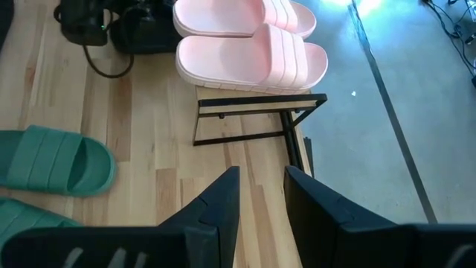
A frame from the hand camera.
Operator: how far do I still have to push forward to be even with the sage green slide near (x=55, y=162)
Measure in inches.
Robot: 9.2 inches.
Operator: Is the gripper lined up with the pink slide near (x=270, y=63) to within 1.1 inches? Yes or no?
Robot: No.
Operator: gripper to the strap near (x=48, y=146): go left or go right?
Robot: Left.
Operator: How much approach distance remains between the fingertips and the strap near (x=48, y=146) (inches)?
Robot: 9.7 inches.
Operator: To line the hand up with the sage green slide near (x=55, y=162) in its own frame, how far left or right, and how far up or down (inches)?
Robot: Left by 11.9 inches, down by 4.5 inches.
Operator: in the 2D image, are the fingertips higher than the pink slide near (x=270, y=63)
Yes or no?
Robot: No.
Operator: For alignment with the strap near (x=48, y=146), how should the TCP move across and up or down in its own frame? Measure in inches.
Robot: Left by 12.4 inches, down by 3.7 inches.
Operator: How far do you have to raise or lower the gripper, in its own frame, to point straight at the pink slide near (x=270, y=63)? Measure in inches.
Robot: Up by 1.1 inches.
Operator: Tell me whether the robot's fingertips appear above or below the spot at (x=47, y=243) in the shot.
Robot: Above.
